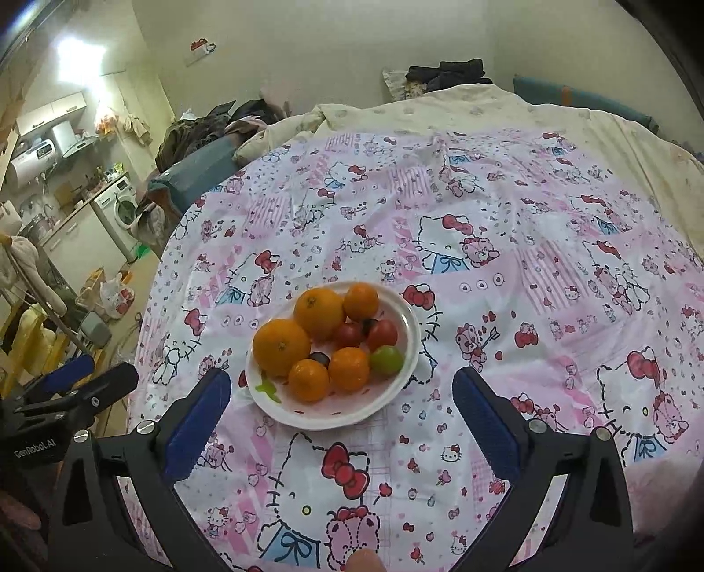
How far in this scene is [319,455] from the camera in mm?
225

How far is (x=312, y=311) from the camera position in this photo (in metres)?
0.305

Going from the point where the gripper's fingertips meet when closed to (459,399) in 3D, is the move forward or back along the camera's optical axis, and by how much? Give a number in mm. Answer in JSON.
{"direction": "back", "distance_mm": 30}

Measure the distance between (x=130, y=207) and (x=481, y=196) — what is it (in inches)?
116.97

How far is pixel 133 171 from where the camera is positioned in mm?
2078

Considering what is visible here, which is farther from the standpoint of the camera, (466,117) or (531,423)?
(466,117)

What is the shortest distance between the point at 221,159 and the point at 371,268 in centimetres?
65.6

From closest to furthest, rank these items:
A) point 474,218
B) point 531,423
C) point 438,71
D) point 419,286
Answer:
point 531,423, point 419,286, point 474,218, point 438,71

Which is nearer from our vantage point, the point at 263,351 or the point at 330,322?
the point at 263,351

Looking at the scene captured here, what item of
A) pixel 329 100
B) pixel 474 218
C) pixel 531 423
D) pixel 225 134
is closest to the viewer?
pixel 531 423

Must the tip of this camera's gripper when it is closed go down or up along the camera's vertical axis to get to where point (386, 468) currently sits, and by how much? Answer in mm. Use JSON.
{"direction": "down", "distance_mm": 117}

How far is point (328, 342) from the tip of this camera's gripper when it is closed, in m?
0.195

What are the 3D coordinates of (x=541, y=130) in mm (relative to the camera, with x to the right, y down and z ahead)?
(645, -522, 571)

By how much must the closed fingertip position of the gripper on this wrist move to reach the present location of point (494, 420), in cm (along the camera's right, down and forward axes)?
(4.8, 0.4, -5.9)

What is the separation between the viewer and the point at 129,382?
0.122 m

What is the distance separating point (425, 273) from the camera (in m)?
0.342

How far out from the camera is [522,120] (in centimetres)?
67.7

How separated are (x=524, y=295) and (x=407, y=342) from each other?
15.6 cm

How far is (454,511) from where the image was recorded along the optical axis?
14.3cm

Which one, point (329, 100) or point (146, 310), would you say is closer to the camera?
point (146, 310)

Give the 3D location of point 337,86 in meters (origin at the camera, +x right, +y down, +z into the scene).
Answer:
(-0.020, -1.215, 1.253)

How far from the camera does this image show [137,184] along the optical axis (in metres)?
2.164

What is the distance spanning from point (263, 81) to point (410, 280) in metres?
1.586

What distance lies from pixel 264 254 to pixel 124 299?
5.851 ft

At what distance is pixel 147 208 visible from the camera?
0.725 m

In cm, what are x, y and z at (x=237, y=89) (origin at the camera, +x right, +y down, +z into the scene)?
(-61.8, -121.1, 119.4)

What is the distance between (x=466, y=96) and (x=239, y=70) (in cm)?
126.9
